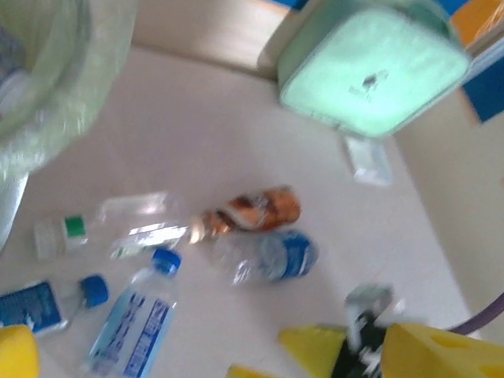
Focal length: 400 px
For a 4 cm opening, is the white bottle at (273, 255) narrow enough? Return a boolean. False
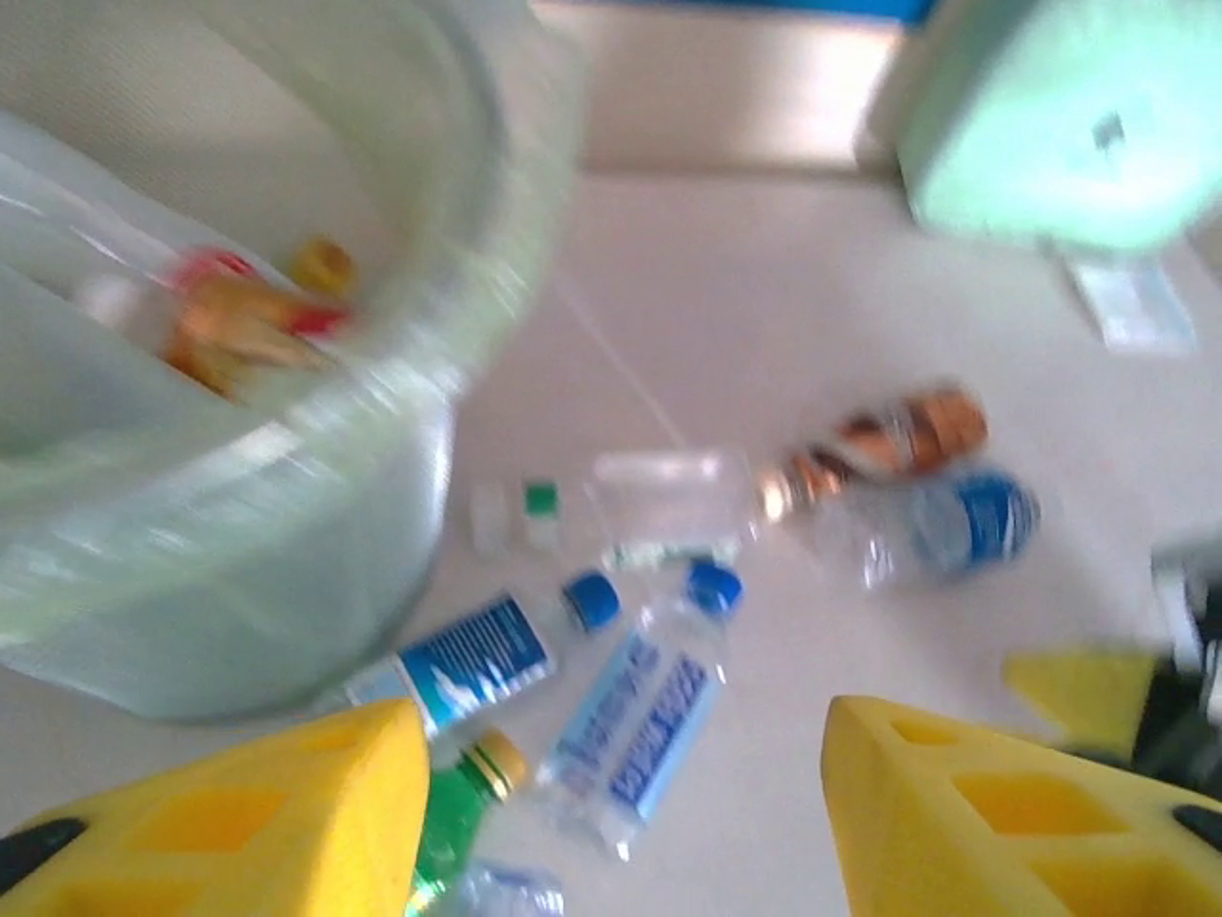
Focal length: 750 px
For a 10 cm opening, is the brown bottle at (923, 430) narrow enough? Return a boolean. True
